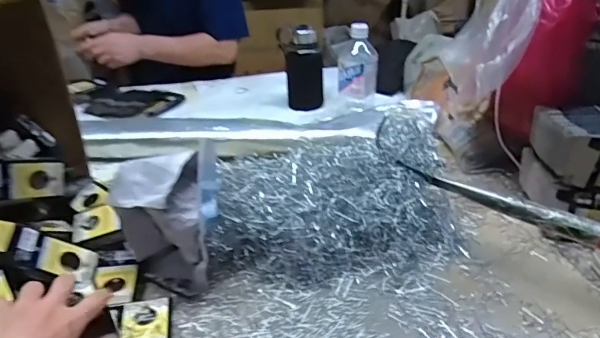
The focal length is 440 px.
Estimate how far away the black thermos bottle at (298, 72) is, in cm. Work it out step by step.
Edge pixels: (297, 25), (310, 110)
True size ≈ 19.0 cm
Size in the image = √((310 − 297)² + (110 − 25)²) = 86 px
Distance from the camera = focal length × true size / size in the image = 440 × 19.0 / 86 = 97.2 cm
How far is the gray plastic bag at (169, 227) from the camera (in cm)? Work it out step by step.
Edge pixels: (201, 139), (200, 293)
True size ≈ 17.5 cm
Size in the image = √((201 − 200)² + (293 − 139)²) = 154 px
Distance from the camera = focal length × true size / size in the image = 440 × 17.5 / 154 = 50.0 cm
